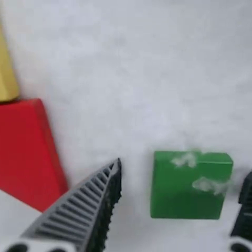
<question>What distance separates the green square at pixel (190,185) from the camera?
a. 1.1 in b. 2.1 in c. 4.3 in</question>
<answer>c. 4.3 in</answer>
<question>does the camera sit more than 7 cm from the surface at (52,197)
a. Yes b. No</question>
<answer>a. Yes</answer>
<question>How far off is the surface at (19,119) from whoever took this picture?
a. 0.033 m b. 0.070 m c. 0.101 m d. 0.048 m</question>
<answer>c. 0.101 m</answer>
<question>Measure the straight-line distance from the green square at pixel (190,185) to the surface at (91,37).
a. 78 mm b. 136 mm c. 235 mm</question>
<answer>a. 78 mm</answer>
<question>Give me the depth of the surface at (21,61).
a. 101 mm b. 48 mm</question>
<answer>a. 101 mm</answer>
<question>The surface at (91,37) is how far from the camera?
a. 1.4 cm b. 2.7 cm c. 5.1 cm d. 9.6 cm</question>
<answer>d. 9.6 cm</answer>
